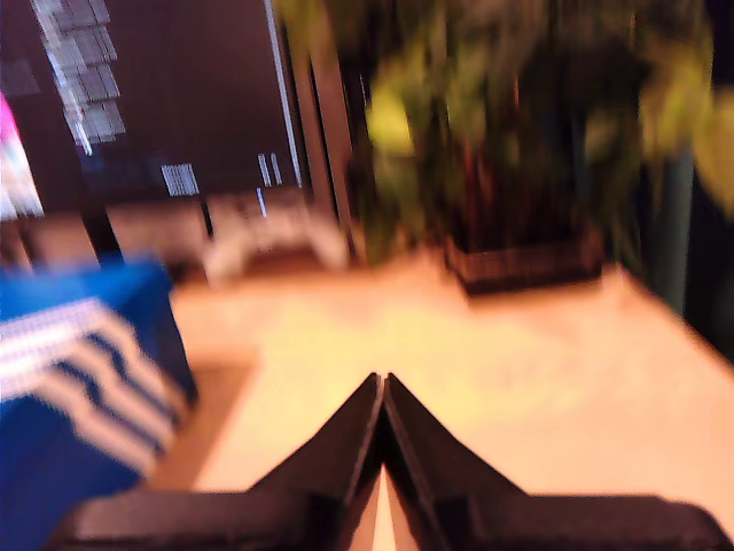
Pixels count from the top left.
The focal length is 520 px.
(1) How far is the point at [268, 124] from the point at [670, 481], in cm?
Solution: 37.2 cm
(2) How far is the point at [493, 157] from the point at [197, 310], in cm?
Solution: 31.4 cm
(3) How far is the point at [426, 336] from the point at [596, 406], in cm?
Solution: 14.0 cm
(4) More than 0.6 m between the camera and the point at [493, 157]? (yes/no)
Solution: no
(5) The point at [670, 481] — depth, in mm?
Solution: 275 mm
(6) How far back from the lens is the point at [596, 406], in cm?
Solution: 33.0 cm
